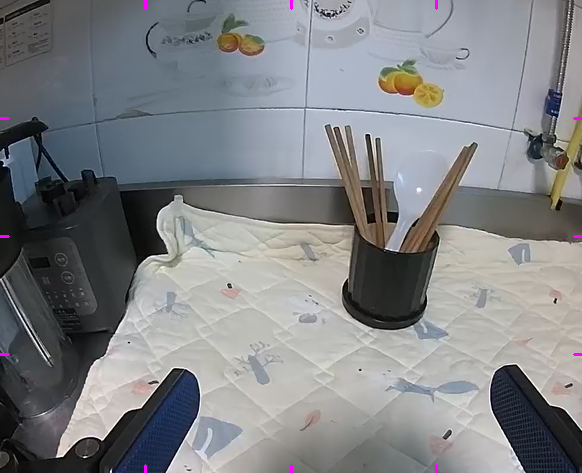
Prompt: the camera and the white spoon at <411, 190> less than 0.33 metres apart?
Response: No

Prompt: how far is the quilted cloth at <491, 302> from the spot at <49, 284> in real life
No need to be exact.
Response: 0.59 metres

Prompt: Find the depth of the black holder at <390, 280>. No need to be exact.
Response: 0.39 metres

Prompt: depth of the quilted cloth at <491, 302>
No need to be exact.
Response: 0.46 metres

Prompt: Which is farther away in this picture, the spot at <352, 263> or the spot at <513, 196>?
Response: The spot at <513, 196>

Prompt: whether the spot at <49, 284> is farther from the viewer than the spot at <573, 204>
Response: No

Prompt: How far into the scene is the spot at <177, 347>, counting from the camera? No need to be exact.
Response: 0.40 metres

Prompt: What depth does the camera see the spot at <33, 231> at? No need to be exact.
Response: 0.34 metres

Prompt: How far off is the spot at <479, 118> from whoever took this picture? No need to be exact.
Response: 0.49 metres

